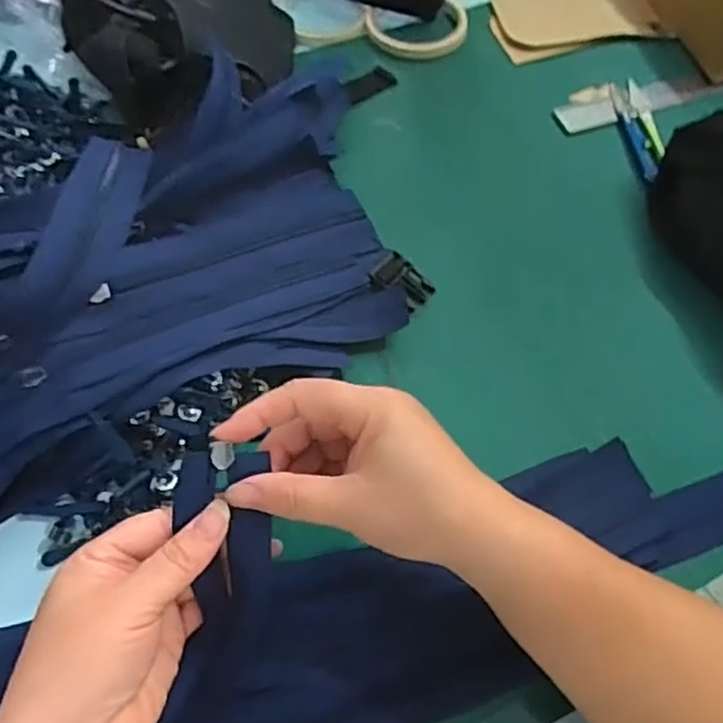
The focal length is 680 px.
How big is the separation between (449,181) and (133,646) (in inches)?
16.21

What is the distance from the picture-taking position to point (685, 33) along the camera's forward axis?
0.621m

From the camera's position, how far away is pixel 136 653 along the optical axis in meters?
0.288

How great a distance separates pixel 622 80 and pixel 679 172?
147mm

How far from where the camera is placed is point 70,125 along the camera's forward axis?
22.05 inches

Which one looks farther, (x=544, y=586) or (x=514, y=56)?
(x=514, y=56)

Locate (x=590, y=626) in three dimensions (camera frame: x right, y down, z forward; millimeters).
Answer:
(99, 114, 277)

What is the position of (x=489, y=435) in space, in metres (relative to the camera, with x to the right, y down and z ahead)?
(0.084, 0.049, 0.432)

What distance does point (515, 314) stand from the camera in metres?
0.479

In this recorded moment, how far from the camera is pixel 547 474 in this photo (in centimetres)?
41.3

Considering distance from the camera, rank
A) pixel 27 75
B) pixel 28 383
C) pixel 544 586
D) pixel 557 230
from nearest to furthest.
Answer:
pixel 544 586 → pixel 28 383 → pixel 557 230 → pixel 27 75

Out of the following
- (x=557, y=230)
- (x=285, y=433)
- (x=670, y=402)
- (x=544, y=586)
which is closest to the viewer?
(x=544, y=586)

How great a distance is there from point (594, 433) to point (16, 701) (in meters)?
0.335

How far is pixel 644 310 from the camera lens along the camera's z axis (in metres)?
0.469

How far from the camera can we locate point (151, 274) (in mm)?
433

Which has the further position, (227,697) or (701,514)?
(701,514)

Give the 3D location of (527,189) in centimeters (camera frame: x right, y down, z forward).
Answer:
(13.3, -13.3, 54.5)

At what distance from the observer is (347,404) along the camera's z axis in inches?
11.95

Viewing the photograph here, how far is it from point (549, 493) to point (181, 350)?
0.775ft

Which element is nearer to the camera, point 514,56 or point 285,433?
point 285,433

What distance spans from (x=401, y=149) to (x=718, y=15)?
287 millimetres

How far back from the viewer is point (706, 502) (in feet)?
1.303

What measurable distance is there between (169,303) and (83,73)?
0.895 feet
